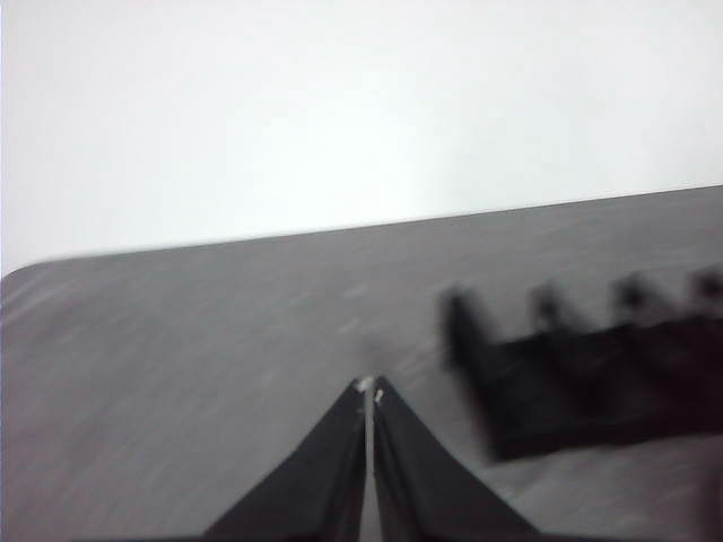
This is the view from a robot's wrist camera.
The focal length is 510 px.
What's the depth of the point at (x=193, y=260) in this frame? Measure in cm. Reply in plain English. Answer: Relative to the camera, the point at (x=193, y=260) sits at a depth of 68.1 cm.
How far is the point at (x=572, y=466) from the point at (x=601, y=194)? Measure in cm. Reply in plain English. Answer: In the real scene, the point at (x=572, y=466) and the point at (x=601, y=194) are separated by 56.8 cm, point to point.
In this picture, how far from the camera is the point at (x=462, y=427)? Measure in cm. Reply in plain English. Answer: The point at (x=462, y=427) appears at a camera distance of 38.4 cm.
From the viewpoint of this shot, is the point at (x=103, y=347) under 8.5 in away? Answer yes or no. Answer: No
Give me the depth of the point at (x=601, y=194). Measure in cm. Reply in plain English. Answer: The camera is separated from the point at (x=601, y=194) by 80.5 cm.
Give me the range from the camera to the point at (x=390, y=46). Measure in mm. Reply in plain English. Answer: The point at (x=390, y=46) lies at roughly 662 mm from the camera.
